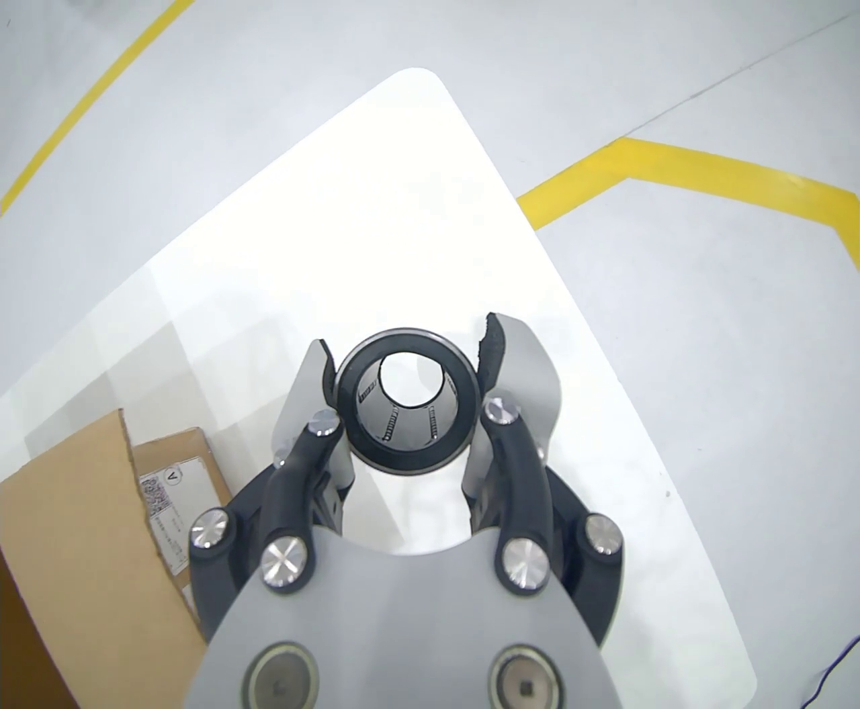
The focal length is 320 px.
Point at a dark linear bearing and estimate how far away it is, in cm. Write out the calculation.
Position in the image: (398, 439)
Opposite edges: (384, 332), (435, 469)
Size in the image = sqrt((435 - 384)^2 + (469 - 332)^2) = 146 px
Real size ≈ 5.0 cm
Distance = focal length * real size / size in the image = 320 * 5.0 / 146 = 11.0 cm
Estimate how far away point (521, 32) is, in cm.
81.8
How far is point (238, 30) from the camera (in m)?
1.050
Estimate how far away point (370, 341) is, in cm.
10.6
